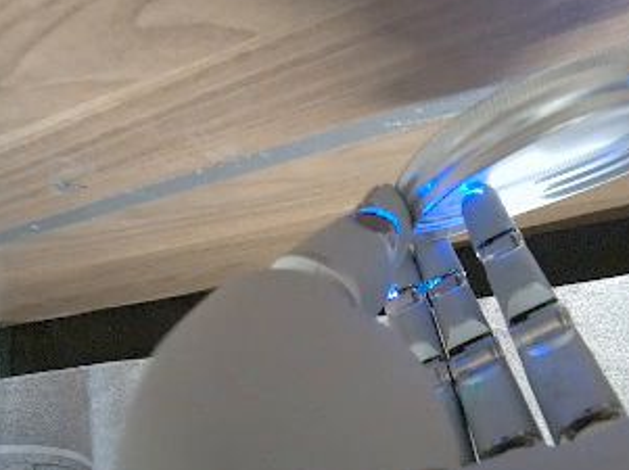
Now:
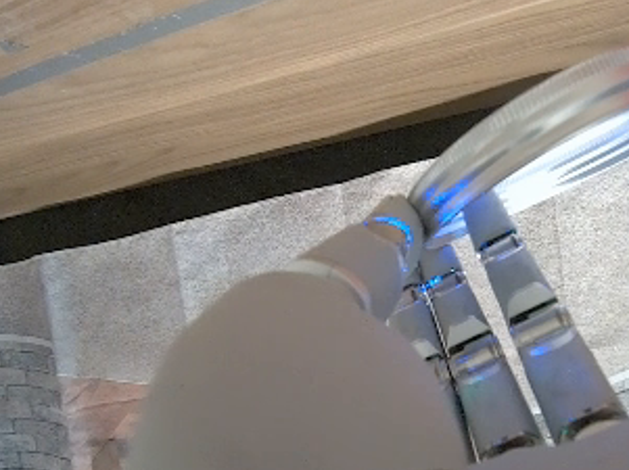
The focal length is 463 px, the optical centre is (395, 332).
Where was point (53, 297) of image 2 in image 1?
[97, 412]
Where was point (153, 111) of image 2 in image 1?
[221, 236]
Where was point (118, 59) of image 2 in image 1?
[189, 195]
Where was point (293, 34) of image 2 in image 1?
[399, 167]
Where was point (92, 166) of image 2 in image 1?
[149, 279]
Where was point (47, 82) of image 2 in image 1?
[106, 216]
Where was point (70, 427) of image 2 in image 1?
out of view
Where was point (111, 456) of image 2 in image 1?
out of view
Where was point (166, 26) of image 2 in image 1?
[250, 163]
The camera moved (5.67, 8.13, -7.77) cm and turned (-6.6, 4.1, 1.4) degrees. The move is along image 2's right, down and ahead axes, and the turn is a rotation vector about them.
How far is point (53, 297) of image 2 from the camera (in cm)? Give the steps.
Same point in image 1: (97, 412)
Lens distortion: small, but non-square pixels can throw off triangulation
Depth ≈ 65.5 cm
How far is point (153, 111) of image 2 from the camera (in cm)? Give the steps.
Same point in image 1: (221, 236)
Lens distortion: small, but non-square pixels can throw off triangulation
Depth ≈ 44.5 cm
